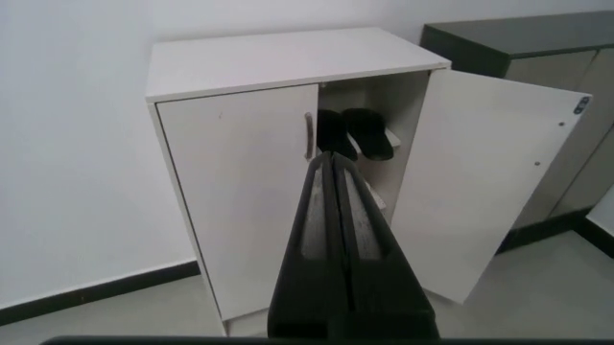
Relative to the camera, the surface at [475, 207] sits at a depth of 707 mm.
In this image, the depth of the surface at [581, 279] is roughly 1183 mm.
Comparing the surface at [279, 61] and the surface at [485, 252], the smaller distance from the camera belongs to the surface at [279, 61].
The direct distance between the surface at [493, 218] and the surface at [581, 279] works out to 840 mm.
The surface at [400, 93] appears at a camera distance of 706 mm.
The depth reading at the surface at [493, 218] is 706 mm.
